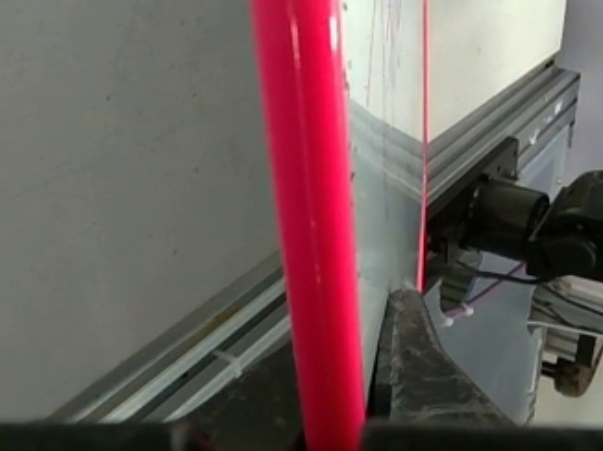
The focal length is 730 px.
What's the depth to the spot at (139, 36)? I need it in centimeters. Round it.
28
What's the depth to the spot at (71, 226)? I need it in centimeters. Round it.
28
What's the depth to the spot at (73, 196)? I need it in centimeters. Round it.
28
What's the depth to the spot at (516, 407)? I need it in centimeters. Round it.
98
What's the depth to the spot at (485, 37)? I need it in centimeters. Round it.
56
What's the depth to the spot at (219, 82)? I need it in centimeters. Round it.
33
